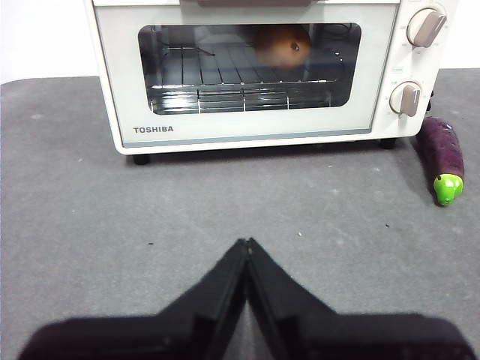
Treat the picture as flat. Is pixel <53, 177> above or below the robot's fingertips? above
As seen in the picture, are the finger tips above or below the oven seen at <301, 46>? below
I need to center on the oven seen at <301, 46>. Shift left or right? right
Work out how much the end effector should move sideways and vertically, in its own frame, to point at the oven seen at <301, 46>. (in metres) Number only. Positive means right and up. [0.055, 0.077]
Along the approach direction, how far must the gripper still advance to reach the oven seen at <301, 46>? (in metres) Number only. 0.267
